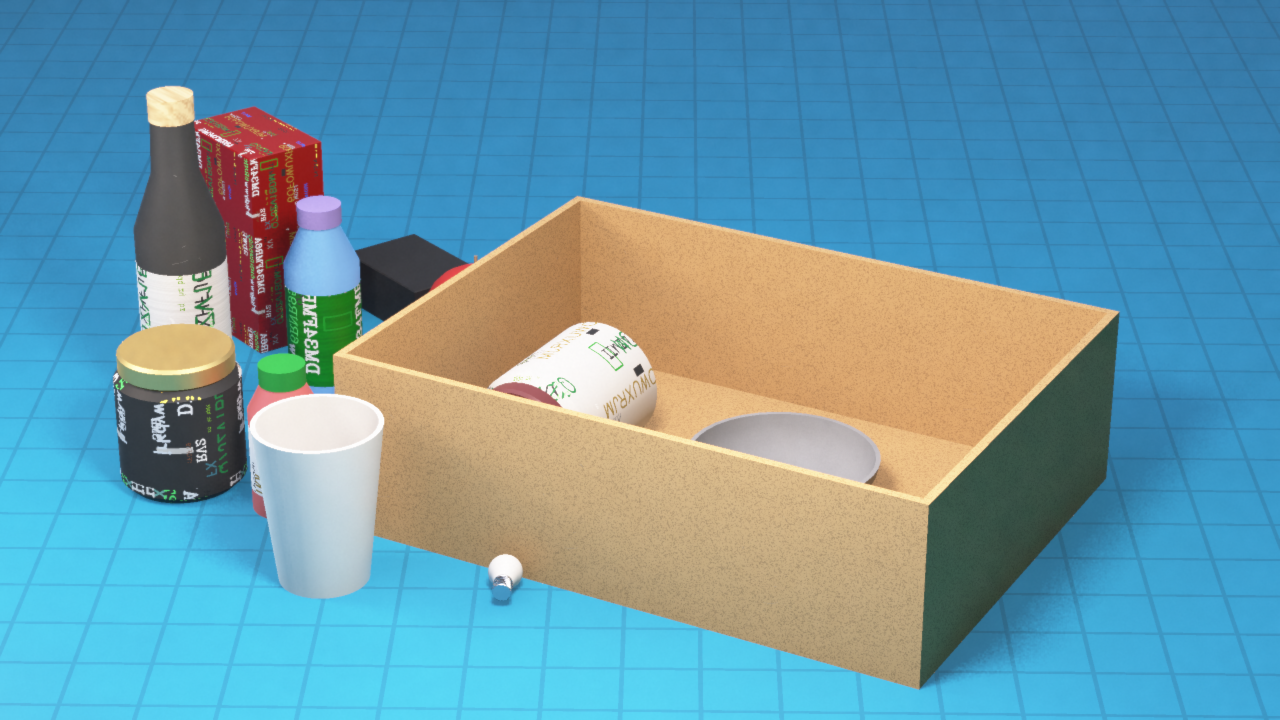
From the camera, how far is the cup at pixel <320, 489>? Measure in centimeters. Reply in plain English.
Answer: Roughly 171 centimetres.
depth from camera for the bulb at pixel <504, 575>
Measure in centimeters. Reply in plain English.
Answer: That's 174 centimetres.
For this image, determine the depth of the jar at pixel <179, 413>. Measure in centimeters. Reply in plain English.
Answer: Around 183 centimetres.
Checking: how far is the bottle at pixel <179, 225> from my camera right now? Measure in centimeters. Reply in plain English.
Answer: I'd estimate 189 centimetres.
